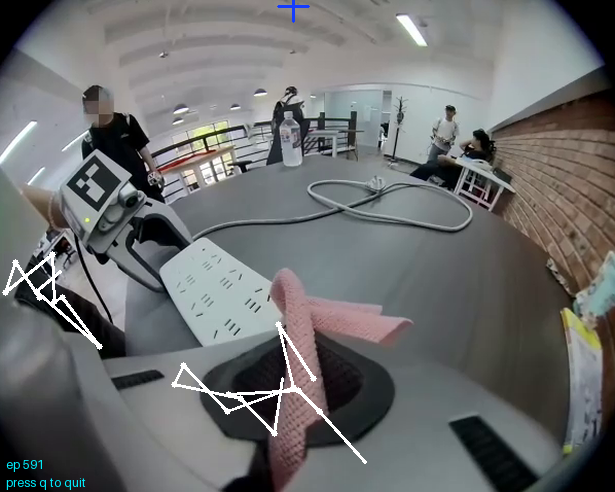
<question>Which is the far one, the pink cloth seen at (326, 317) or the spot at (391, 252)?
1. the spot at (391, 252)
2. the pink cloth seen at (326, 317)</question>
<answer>1</answer>
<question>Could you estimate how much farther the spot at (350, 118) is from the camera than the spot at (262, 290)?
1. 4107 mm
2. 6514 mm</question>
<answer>1</answer>
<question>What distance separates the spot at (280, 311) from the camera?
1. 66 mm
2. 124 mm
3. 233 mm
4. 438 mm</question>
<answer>2</answer>
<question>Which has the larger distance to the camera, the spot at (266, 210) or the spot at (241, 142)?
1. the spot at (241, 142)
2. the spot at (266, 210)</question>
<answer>1</answer>
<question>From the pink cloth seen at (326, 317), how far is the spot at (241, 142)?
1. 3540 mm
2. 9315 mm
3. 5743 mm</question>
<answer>1</answer>
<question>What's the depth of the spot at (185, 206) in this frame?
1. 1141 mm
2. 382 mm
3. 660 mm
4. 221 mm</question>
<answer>2</answer>
